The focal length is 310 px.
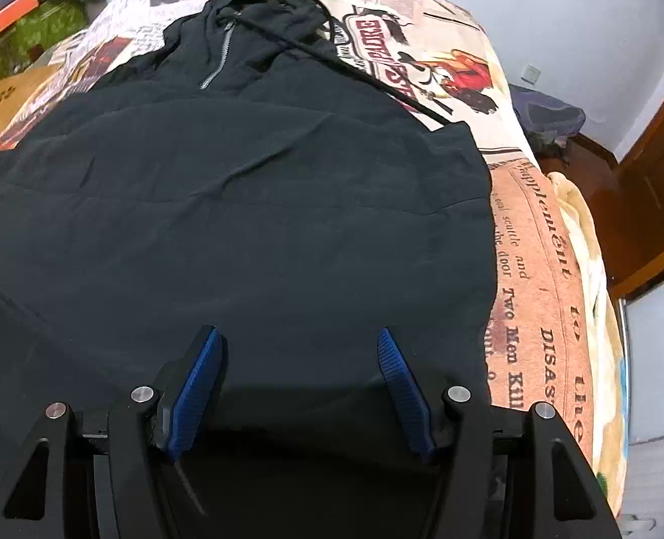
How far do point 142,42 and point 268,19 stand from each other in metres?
0.252

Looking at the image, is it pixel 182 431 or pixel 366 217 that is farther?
pixel 366 217

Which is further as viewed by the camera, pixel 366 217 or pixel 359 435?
pixel 366 217

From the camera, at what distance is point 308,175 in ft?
0.609

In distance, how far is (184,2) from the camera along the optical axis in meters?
0.334

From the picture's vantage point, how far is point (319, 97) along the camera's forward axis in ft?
0.719

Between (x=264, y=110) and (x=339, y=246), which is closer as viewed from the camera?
(x=339, y=246)

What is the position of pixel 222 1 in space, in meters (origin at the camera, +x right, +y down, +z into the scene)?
(-0.122, -0.328, 0.258)

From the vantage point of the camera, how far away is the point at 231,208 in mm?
166

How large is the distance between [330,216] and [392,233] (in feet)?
0.117

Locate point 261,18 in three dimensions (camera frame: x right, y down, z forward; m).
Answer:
(-0.059, -0.237, 0.219)

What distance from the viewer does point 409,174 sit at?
20.0cm

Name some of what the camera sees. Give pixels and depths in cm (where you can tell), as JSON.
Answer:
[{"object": "dark bag", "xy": [549, 114]}, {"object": "drawstring", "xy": [357, 74], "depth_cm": 22.8}, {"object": "newspaper-print bedspread", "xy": [539, 276], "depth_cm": 15.9}, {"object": "short zipper", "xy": [225, 47], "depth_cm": 21.5}, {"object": "hoodie", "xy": [225, 205], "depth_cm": 16.6}]

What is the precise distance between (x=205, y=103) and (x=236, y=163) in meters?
0.065

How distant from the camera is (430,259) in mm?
163

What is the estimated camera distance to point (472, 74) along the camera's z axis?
0.375 metres

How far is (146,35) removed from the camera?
306 millimetres

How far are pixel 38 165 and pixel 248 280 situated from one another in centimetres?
21.9
